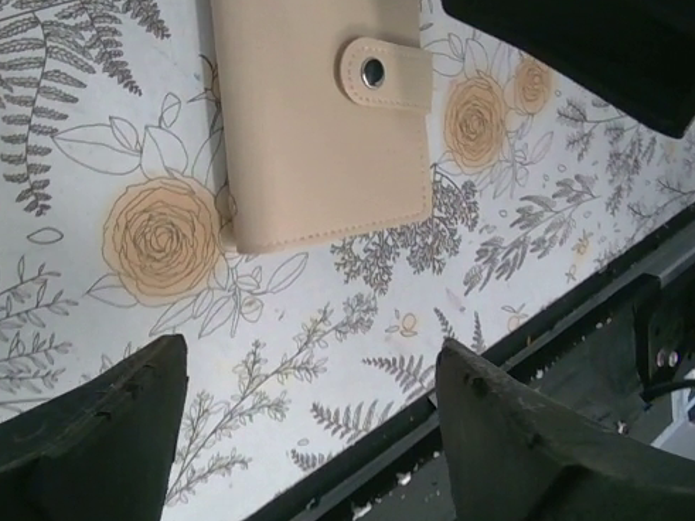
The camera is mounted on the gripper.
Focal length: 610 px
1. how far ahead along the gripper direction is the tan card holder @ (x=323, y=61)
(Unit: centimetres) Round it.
9 centimetres
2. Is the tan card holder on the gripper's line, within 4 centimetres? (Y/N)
Y
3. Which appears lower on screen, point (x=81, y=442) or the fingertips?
point (x=81, y=442)
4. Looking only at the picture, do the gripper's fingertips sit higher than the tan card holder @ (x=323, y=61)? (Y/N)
N
